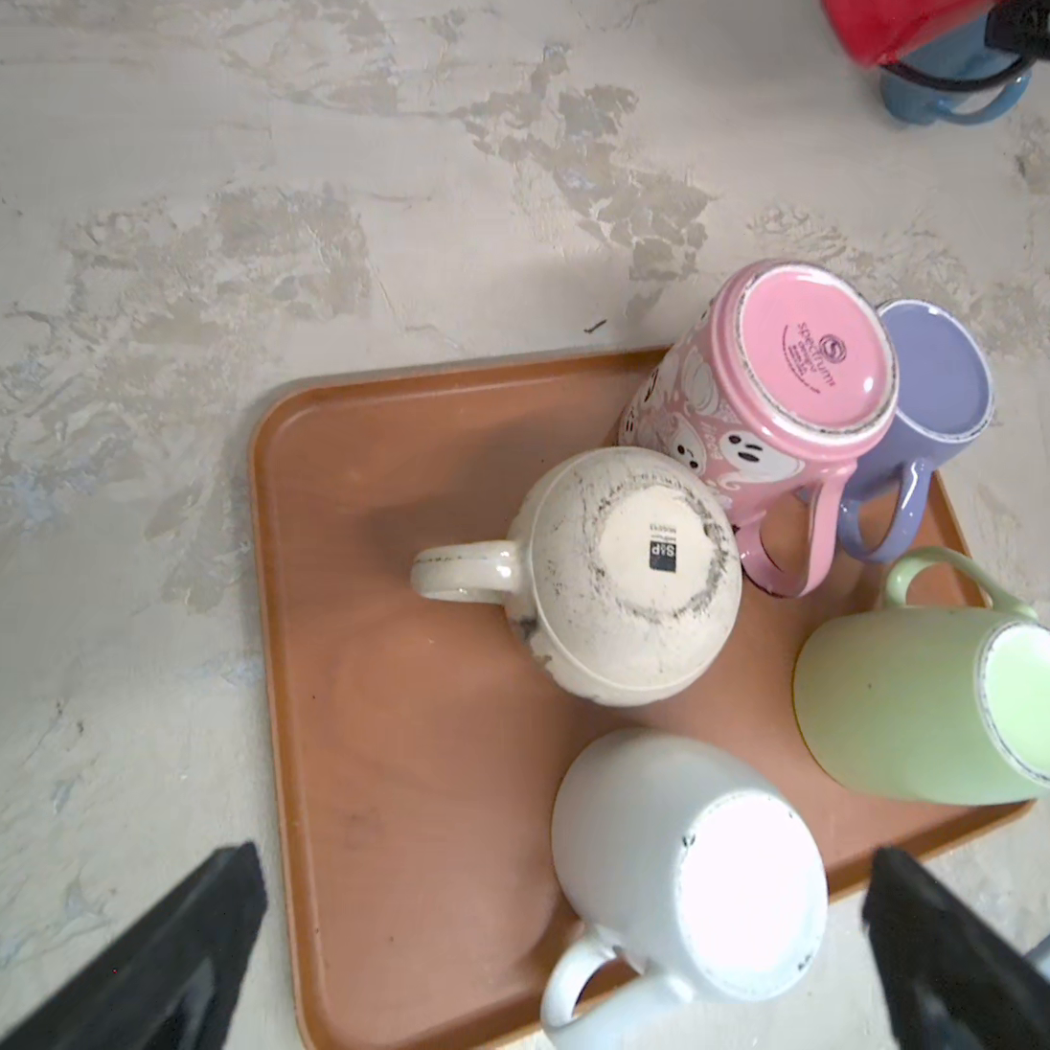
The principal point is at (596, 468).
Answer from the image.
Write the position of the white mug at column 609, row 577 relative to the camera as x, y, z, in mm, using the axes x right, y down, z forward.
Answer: [17, 42, 235]
